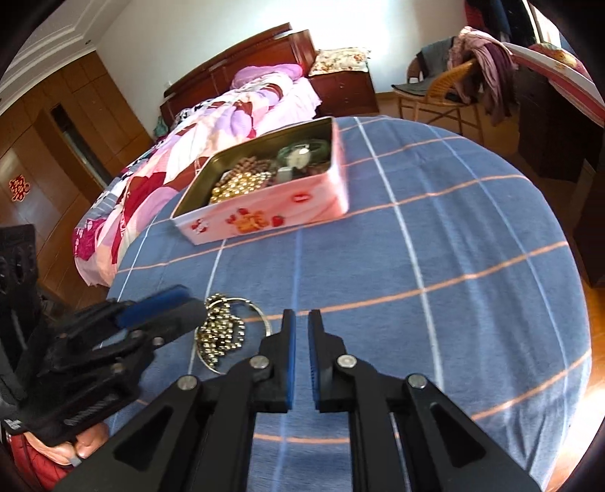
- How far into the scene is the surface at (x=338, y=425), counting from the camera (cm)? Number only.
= 10.5
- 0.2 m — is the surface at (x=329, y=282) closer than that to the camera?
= Yep
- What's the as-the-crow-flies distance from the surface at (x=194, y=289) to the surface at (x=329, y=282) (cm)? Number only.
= 14.0
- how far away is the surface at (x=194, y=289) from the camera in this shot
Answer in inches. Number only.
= 8.7
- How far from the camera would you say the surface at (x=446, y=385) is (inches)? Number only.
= 3.7
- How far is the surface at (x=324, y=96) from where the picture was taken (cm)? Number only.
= 168.1
